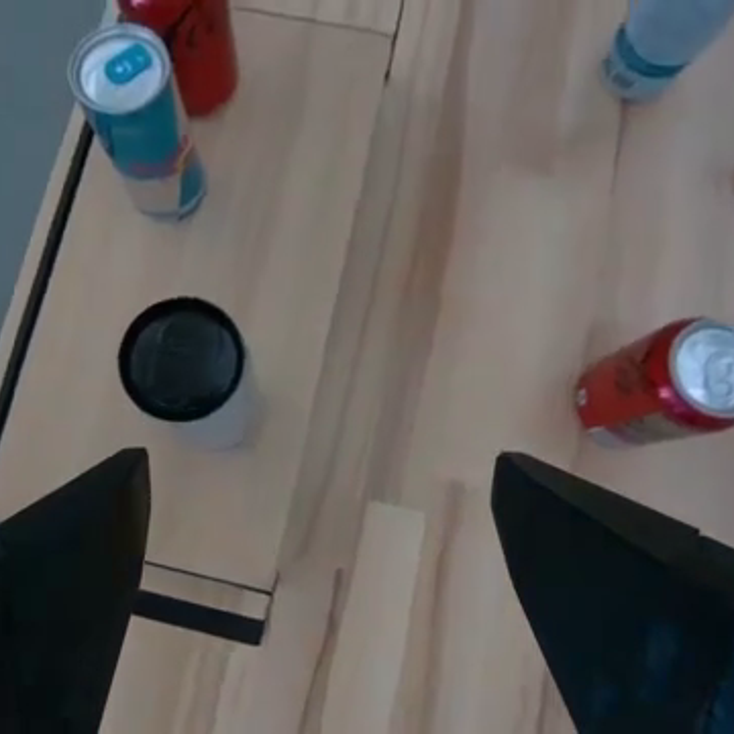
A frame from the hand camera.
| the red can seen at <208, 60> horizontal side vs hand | Left. |
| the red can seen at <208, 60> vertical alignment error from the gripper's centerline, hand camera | Up by 101 millimeters. |
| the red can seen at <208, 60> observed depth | 422 millimeters. |
